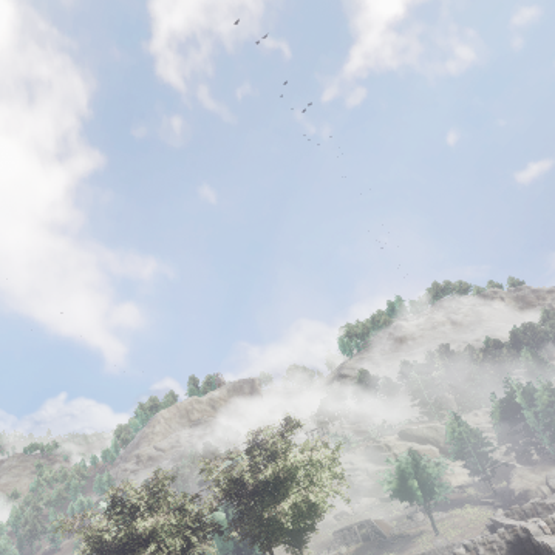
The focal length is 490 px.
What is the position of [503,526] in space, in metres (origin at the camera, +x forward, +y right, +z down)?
(29.90, 13.20, 15.37)

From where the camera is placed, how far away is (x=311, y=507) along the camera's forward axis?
91.3 ft

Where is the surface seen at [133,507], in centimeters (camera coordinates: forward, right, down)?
(2694, -874, 1425)

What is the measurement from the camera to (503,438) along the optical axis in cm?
7795

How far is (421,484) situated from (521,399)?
21.8 metres

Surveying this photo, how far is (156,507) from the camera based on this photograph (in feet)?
89.0

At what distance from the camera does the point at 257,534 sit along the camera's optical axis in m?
31.3

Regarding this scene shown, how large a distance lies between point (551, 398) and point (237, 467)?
44.0m

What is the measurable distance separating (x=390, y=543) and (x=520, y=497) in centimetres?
1386

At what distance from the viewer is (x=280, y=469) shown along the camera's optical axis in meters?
28.9

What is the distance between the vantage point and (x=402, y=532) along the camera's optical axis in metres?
54.7

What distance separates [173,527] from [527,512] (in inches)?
899

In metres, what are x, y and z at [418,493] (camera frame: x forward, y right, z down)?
(51.81, 14.40, 23.60)

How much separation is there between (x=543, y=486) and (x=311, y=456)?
35.8 m

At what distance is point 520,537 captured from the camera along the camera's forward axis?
23.6m

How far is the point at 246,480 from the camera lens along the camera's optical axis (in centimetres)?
2898

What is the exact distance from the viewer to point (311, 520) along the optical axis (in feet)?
92.6
